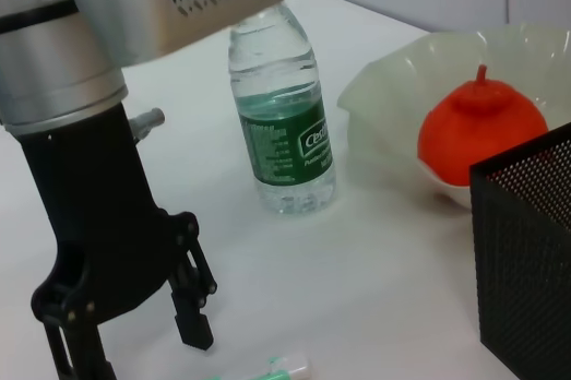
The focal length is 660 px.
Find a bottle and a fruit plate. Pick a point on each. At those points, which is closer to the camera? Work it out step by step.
Bottle: at (276, 86), depth ≈ 42.6 cm
Fruit plate: at (390, 97), depth ≈ 51.8 cm
Depths: 42.6 < 51.8
Closer to the camera: bottle
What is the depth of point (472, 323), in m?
0.359
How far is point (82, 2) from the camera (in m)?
0.257
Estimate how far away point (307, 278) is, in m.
0.416
